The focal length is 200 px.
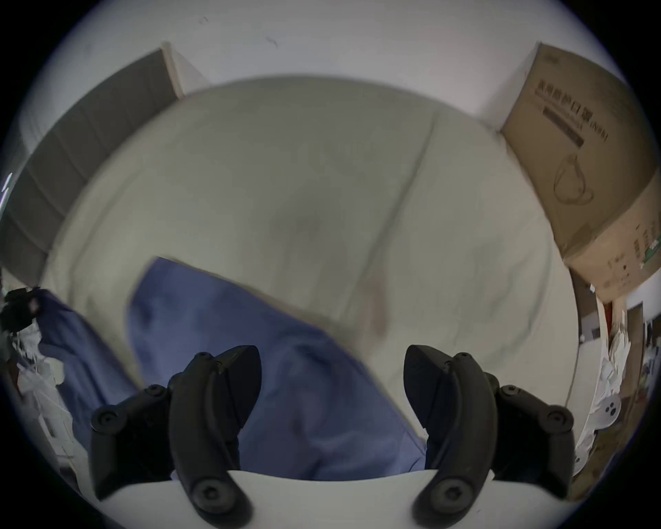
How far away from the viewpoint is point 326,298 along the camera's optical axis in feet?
0.488

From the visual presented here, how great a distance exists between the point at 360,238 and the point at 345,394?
12.8 centimetres

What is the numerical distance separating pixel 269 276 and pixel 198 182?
0.555 ft

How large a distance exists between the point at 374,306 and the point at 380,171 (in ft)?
0.520

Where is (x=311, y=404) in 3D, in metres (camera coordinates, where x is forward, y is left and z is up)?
(0.115, 0.013, -0.098)

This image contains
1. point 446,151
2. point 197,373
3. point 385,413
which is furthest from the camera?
point 446,151

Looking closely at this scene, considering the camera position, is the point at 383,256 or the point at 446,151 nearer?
the point at 383,256

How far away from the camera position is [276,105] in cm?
28.6

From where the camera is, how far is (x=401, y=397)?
0.119 metres

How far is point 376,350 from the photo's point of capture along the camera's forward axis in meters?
0.134

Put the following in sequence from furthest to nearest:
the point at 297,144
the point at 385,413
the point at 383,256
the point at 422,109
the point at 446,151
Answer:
1. the point at 422,109
2. the point at 446,151
3. the point at 297,144
4. the point at 383,256
5. the point at 385,413

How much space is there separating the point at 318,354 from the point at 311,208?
0.426 feet

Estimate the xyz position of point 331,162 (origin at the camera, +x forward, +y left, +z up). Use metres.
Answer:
(0.213, -0.002, 0.122)

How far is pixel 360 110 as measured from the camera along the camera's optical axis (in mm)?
284

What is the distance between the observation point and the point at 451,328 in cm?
14.2

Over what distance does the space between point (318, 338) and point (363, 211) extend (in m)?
0.123

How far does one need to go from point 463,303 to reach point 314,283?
0.137m

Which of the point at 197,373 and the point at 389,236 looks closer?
the point at 197,373

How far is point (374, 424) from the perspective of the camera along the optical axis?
4.30 inches

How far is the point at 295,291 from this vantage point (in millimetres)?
150

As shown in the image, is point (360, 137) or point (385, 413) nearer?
point (385, 413)

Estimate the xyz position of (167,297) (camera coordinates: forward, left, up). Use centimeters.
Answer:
(13.8, 15.1, -3.0)

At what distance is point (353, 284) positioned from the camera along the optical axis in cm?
15.4
